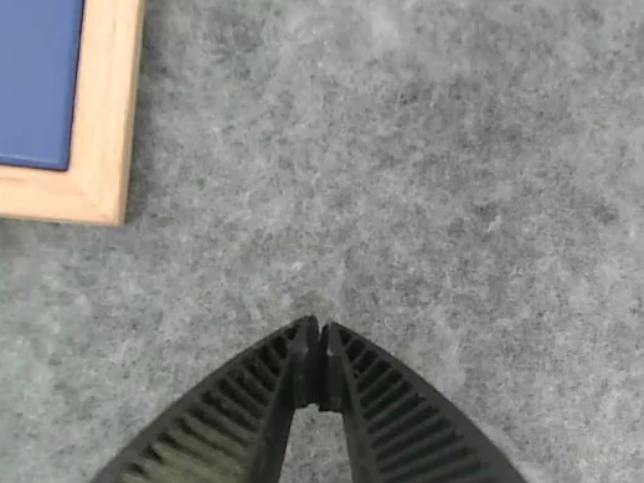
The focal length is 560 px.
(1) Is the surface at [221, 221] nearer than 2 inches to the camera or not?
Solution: nope
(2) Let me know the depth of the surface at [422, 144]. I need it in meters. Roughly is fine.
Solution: Roughly 0.14 meters.
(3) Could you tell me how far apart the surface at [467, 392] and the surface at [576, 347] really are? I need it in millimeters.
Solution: Best guess: 33 millimeters.
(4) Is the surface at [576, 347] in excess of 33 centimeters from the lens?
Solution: nope
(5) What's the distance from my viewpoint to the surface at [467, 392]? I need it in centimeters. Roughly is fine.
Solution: About 14 centimeters from the camera.
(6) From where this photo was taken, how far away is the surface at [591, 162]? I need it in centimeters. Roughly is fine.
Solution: The camera is 15 centimeters from the surface at [591, 162].
